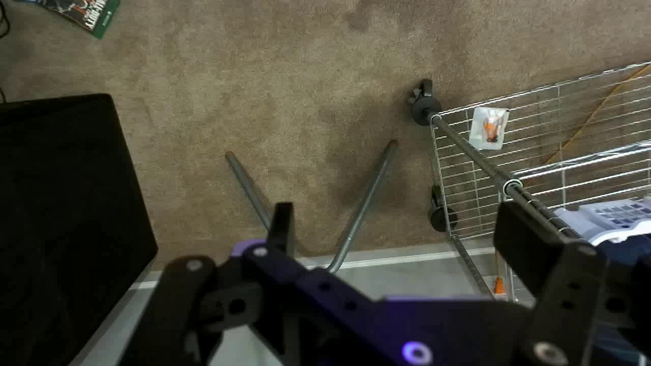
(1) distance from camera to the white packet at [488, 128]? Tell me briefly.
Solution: I'd estimate 1021 millimetres.
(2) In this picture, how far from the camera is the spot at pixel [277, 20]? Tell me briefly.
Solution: 1136 millimetres or so.
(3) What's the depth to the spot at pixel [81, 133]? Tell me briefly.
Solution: Around 1059 millimetres.
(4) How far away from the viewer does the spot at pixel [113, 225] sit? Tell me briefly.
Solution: Looks like 1161 millimetres.
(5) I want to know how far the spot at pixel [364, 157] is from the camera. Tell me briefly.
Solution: The camera is 1293 millimetres from the spot at pixel [364, 157].
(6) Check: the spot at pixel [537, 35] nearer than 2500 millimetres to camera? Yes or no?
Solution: yes
